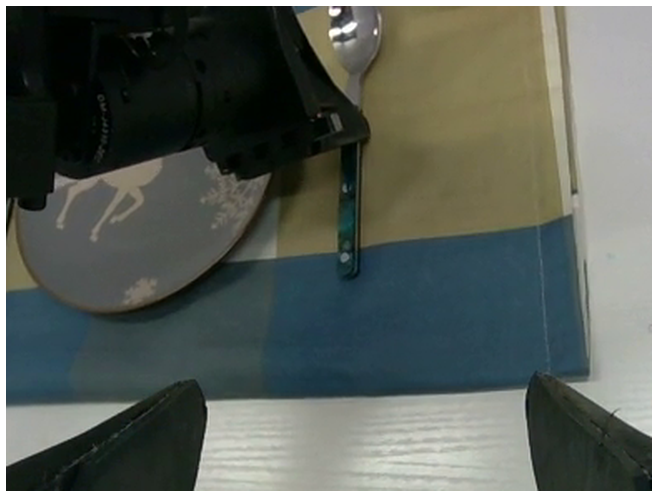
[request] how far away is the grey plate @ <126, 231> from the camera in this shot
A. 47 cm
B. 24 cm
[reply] A
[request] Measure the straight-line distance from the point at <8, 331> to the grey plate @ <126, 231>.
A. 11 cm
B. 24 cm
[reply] A
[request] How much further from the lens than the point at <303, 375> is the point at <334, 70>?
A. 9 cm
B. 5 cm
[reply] A
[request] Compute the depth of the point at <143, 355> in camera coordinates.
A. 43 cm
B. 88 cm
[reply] A
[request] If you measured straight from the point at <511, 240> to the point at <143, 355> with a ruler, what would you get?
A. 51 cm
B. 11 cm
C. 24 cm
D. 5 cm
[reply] C
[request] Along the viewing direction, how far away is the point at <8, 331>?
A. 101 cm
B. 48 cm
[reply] B
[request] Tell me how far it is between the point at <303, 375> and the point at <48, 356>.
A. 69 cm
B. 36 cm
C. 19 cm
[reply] C
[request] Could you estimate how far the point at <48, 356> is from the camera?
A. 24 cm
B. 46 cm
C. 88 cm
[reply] B
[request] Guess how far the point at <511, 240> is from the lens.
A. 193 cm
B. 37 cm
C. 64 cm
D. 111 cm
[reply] B
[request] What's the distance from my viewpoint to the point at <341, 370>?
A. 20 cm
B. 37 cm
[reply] B
